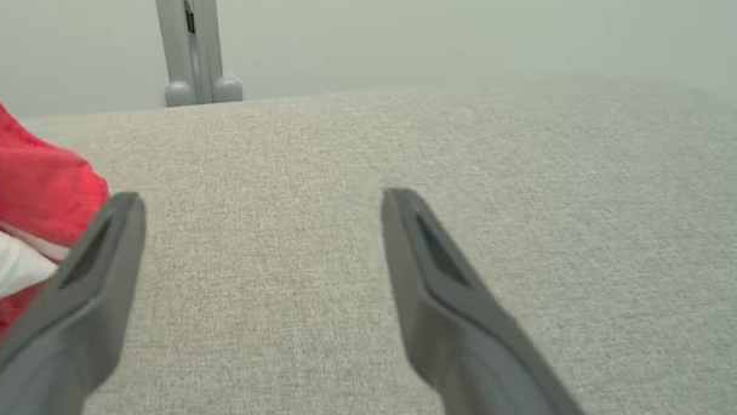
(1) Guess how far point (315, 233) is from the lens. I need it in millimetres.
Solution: 309 millimetres.
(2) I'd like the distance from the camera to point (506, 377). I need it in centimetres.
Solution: 7.7 centimetres.
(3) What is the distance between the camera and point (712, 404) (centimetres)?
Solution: 24.7 centimetres.
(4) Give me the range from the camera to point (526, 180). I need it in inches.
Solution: 14.3 inches.
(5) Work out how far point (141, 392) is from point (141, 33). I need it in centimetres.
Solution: 63.7 centimetres.
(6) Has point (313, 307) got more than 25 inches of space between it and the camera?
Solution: Nope.
